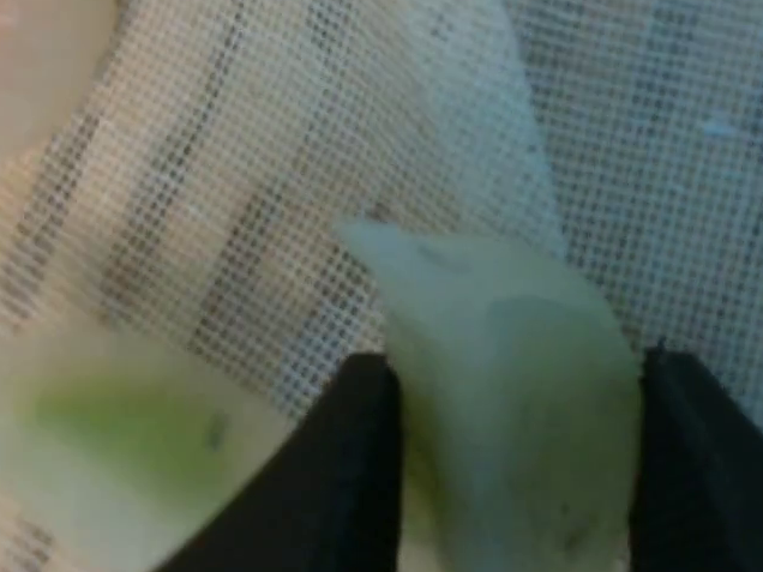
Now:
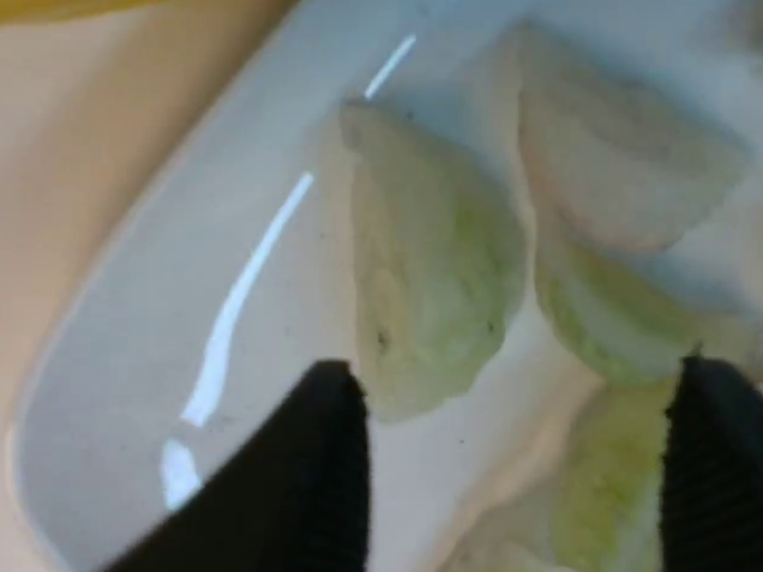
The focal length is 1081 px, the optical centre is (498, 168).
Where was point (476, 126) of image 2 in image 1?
out of view
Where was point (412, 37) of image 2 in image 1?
out of view
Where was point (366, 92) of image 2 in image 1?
out of view
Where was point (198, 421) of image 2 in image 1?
out of view
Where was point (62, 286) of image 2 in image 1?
out of view
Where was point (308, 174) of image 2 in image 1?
out of view
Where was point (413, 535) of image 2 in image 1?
out of view
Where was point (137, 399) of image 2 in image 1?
out of view
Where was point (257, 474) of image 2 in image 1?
on the gripper
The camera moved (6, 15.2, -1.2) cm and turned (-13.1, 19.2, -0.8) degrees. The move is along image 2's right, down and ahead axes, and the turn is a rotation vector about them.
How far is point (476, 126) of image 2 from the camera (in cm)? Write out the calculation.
Match in image 1: out of view, so can't triangulate
Estimated depth ≈ 18.4 cm
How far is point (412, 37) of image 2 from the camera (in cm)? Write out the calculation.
Match in image 1: out of view, so can't triangulate
Estimated depth ≈ 17.7 cm
